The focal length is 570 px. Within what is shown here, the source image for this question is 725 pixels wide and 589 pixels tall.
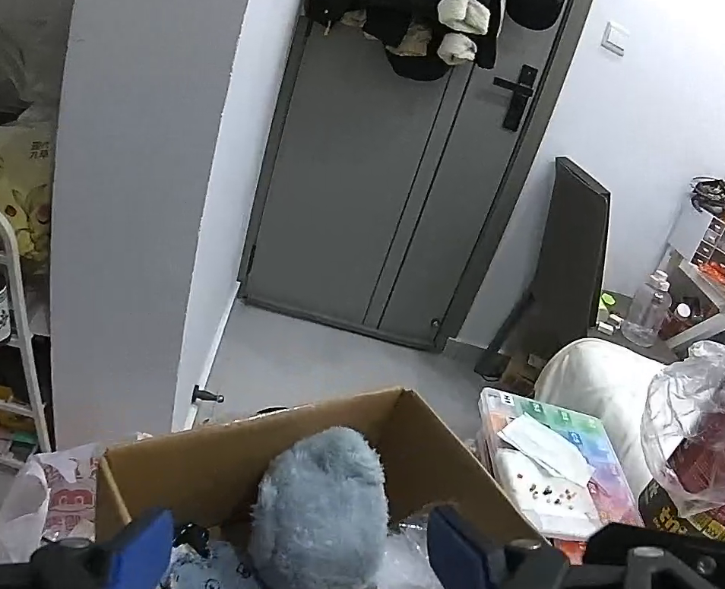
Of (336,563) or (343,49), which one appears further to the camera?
(343,49)

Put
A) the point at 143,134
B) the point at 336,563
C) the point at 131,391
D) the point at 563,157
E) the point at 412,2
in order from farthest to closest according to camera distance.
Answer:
the point at 563,157 → the point at 412,2 → the point at 131,391 → the point at 143,134 → the point at 336,563

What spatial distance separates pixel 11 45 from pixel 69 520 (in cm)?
87.7

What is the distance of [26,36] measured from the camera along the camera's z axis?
0.774m

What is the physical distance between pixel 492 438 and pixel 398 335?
159.5 cm

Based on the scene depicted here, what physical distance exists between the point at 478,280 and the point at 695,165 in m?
0.908

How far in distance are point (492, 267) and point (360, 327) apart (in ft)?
1.670

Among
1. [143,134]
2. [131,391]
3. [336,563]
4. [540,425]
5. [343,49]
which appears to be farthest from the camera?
[343,49]

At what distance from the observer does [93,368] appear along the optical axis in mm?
940

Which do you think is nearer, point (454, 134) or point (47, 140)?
point (47, 140)

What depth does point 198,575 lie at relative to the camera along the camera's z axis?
26.4 centimetres

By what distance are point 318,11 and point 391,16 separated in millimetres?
221

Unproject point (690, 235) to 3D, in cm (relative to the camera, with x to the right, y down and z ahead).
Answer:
(113.3, -24.0, 171.6)

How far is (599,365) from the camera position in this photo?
51.27 inches

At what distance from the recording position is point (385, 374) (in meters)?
1.836

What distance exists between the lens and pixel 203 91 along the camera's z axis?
0.728m

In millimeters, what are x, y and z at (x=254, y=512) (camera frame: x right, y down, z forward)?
(-54, 111, 270)

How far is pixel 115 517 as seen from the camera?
22.4 centimetres

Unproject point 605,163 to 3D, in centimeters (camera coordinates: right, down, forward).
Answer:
(80.2, -45.1, 172.0)

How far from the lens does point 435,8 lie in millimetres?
1270

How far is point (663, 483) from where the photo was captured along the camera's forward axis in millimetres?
353

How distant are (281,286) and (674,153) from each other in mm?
1451

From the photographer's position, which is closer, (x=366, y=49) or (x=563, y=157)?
(x=366, y=49)
